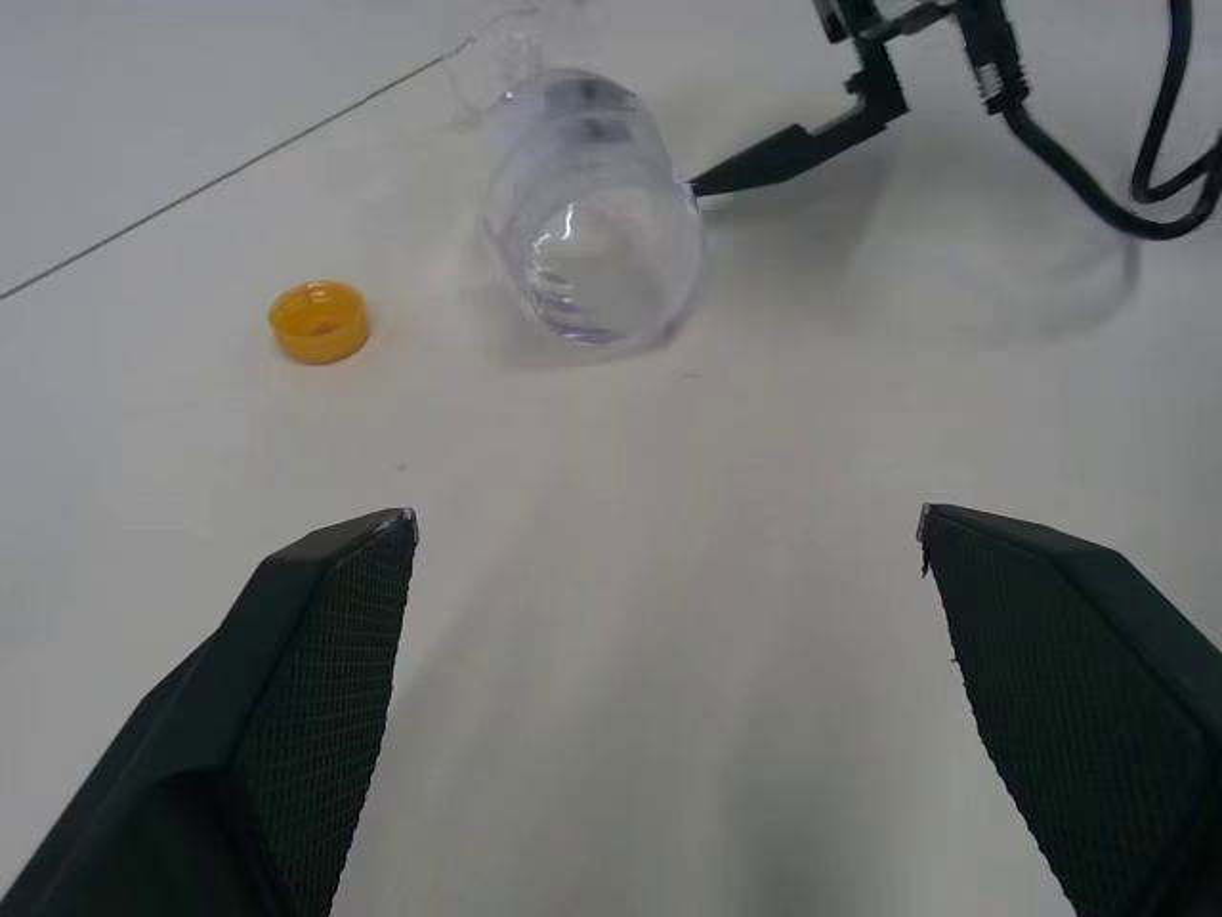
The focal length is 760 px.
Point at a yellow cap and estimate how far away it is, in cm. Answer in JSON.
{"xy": [319, 323], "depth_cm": 26.9}
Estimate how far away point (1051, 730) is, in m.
0.07
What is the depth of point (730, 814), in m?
0.17
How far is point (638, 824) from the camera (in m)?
0.17
